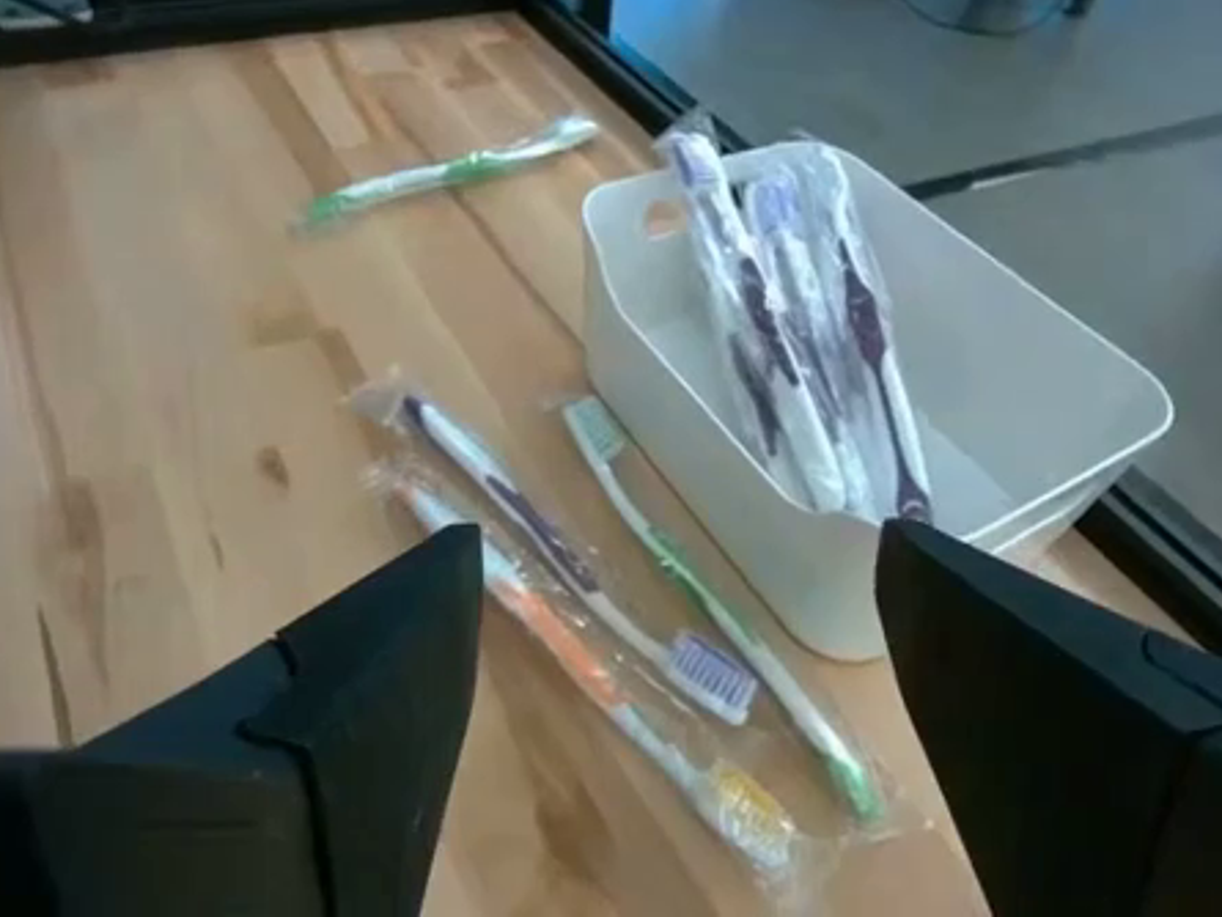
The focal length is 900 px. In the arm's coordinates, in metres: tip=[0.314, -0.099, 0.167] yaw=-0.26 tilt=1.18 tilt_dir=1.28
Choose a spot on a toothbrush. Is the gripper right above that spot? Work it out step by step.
Toothbrush: at (600, 437)
Going straight down, the gripper lands: below the image
Gap right in the image: about -0.006 m
Gap up in the image: about 0.187 m
Image right, in the arm's axes = (cos(yaw), sin(yaw)) = (cos(-0.26), sin(-0.26)) = (0.966, -0.257)
Image up, in the arm's axes = (-sin(yaw), cos(yaw)) = (0.257, 0.966)
Move = gap right * image right + gap up * image up = -0.006 * (0.966, -0.257) + 0.187 * (0.257, 0.966) = (0.042, 0.182) m
Target = tip + move = (0.314, -0.099) + (0.042, 0.182) = (0.356, 0.083) m
Length of the move = sqrt(0.042^2 + 0.182^2) = 0.187 m
Lined up (within 0.02 m)? 0.187 >= 0.02, so no
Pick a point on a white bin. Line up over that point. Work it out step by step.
White bin: at (1039, 404)
Going straight down, the gripper lands: below the image
Gap right in the image: about 0.160 m
Gap up in the image: about 0.182 m
Image right, in the arm's axes = (cos(yaw), sin(yaw)) = (cos(-0.26), sin(-0.26)) = (0.966, -0.257)
Image up, in the arm's axes = (-sin(yaw), cos(yaw)) = (0.257, 0.966)
Move = gap right * image right + gap up * image up = 0.160 * (0.966, -0.257) + 0.182 * (0.257, 0.966) = (0.201, 0.135) m
Target = tip + move = (0.314, -0.099) + (0.201, 0.135) = (0.515, 0.036) m
Length of the move = sqrt(0.201^2 + 0.135^2) = 0.242 m
Lined up before moving (within 0.02 m)? 0.242 >= 0.02, so no
